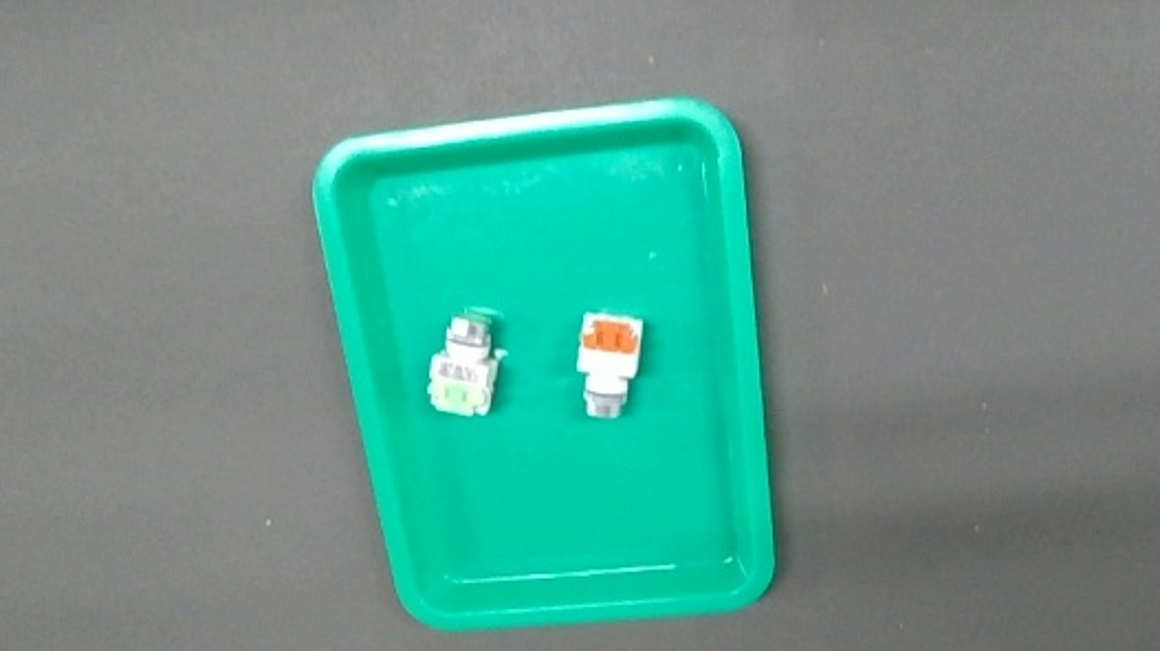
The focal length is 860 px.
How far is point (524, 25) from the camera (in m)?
0.515
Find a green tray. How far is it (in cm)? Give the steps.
Position in the image: (531, 513)
Opposite edges: (521, 117), (577, 622)
Size in pixels = √((577 - 521)² + (622 - 117)²) = 508 px
True size ≈ 33.3 cm
Depth = focal length × true size / size in pixels = 860 × 33.3 / 508 = 56.4 cm
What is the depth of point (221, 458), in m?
0.605
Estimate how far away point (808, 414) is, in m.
0.572
